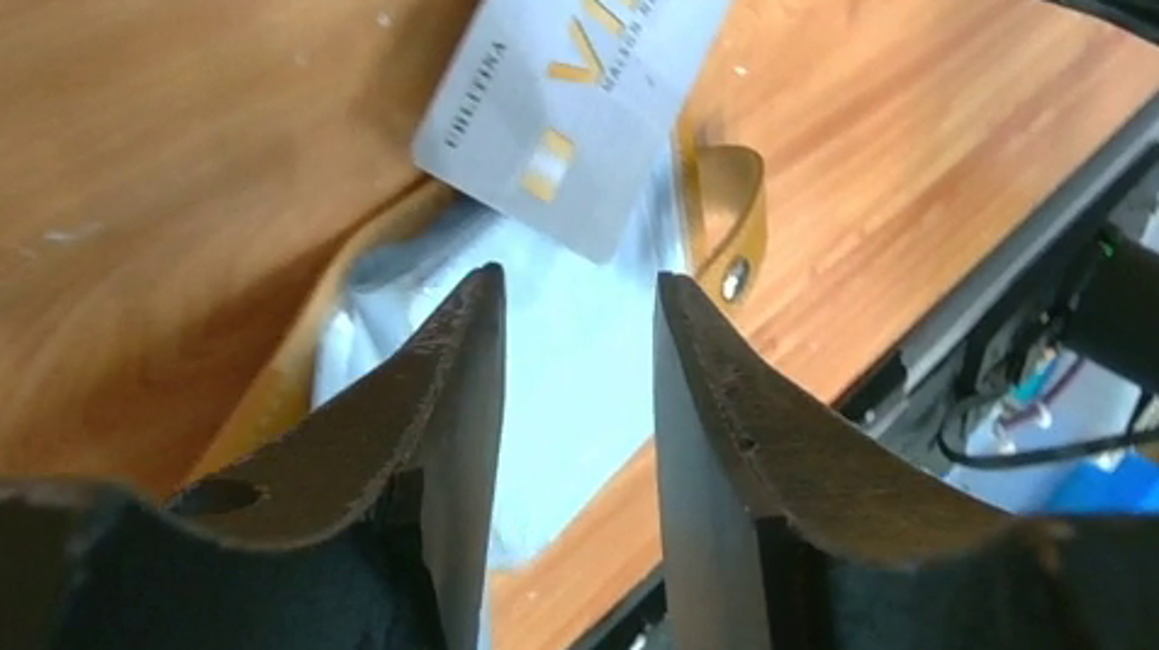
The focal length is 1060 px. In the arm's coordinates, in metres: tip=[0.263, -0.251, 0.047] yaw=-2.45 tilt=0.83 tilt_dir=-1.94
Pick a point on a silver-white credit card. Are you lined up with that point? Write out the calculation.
Silver-white credit card: pixel (566, 86)
Going straight down, the gripper lands at: (426, 197)
Gap right in the image ≈ 0.025 m
Gap up in the image ≈ 0.014 m
Image right, in the arm's axes = (cos(yaw), sin(yaw)) = (cos(-2.45), sin(-2.45)) = (-0.770, -0.638)
Image up, in the arm's axes = (-sin(yaw), cos(yaw)) = (0.638, -0.770)
Move = gap right · image right + gap up · image up = 0.025 · (-0.770, -0.638) + 0.014 · (0.638, -0.770) = (-0.010, -0.027) m
Goal = tip + move = (0.263, -0.251) + (-0.010, -0.027) = (0.253, -0.278) m
Distance to move = √((-0.010)² + (-0.027)²) = 0.029 m
Lined up (within 0.02 m)? 0.029 ≥ 0.02, so no
